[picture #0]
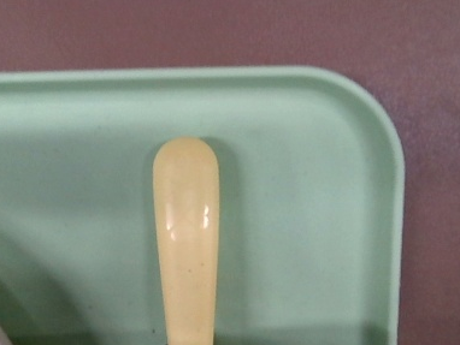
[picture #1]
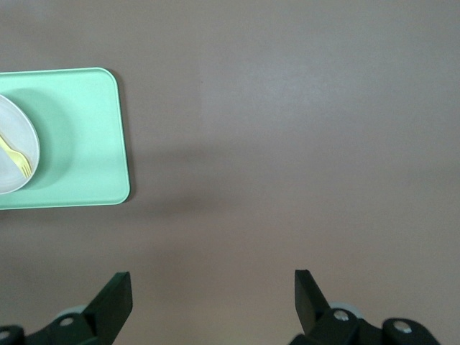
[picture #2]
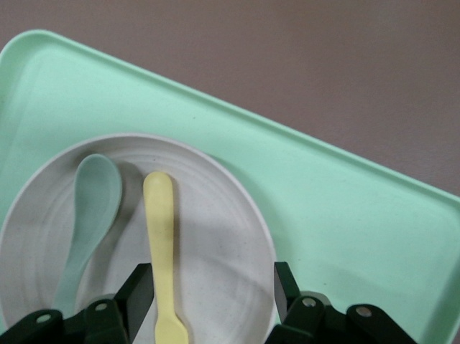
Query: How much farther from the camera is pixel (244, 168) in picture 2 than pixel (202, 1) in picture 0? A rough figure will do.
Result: 4 centimeters
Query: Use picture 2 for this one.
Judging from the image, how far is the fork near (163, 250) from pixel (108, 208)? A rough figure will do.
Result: 5 centimeters
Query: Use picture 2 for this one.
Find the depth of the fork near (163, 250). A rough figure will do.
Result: 20 centimeters
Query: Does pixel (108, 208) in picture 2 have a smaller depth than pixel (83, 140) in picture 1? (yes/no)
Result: yes
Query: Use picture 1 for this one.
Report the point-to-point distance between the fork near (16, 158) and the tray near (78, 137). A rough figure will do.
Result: 13 centimeters
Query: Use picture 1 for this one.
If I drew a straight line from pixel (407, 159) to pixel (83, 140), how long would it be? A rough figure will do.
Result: 64 centimeters
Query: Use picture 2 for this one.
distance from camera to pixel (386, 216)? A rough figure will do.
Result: 20 centimeters
